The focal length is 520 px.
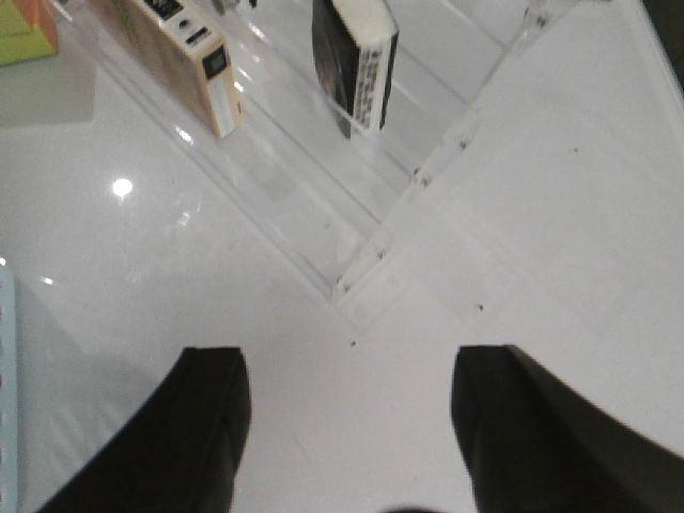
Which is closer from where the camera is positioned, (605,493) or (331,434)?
(605,493)

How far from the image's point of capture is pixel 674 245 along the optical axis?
0.37 metres

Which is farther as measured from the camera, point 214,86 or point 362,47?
point 214,86

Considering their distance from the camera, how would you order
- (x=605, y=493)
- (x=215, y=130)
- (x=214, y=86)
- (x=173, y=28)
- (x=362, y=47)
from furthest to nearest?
(x=215, y=130) > (x=214, y=86) > (x=173, y=28) > (x=362, y=47) > (x=605, y=493)

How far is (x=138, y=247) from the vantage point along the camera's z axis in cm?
35.5

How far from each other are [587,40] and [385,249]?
0.831 feet

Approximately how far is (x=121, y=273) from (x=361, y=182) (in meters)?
0.17

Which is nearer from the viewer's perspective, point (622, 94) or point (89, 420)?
point (89, 420)

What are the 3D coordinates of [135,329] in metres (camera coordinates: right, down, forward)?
(-0.129, 0.054, 0.336)

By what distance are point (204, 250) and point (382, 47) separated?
0.19 meters

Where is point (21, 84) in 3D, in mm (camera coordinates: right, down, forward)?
(-235, -118, 394)

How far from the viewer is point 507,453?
83mm

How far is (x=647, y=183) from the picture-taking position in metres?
0.39

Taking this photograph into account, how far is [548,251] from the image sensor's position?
36.6 cm

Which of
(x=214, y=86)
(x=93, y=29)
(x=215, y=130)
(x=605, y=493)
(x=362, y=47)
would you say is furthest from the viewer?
(x=93, y=29)

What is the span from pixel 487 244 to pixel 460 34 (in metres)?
0.18

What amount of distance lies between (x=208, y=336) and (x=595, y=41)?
0.38 metres

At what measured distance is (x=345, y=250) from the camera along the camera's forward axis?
14.18 inches

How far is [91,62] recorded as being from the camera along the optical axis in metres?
0.40

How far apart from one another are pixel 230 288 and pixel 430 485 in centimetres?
17.3

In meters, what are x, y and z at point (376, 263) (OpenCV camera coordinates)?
(0.026, 0.013, 0.357)

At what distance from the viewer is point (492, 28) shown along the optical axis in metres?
0.43

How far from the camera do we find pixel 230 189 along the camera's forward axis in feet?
1.22
